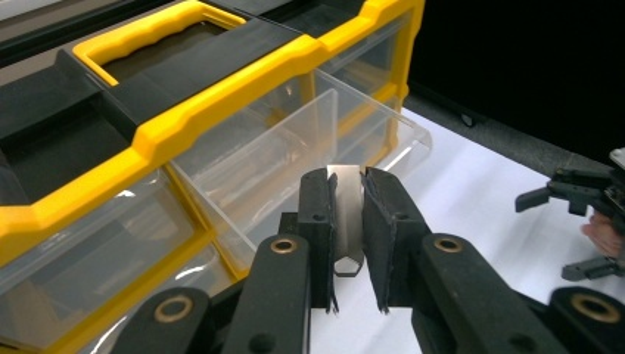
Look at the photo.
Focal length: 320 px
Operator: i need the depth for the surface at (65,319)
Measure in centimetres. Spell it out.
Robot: nineteen centimetres
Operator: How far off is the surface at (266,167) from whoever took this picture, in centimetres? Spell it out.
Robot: twenty-one centimetres
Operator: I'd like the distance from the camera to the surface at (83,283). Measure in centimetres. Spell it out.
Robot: nineteen centimetres
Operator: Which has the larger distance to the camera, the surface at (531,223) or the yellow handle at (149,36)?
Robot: the surface at (531,223)
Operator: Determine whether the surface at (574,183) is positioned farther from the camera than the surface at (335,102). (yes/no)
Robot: yes
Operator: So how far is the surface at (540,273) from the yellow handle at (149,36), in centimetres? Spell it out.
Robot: fifty-two centimetres
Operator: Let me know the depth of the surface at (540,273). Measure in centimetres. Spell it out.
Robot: forty-two centimetres
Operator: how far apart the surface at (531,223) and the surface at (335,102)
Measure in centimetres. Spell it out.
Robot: forty centimetres
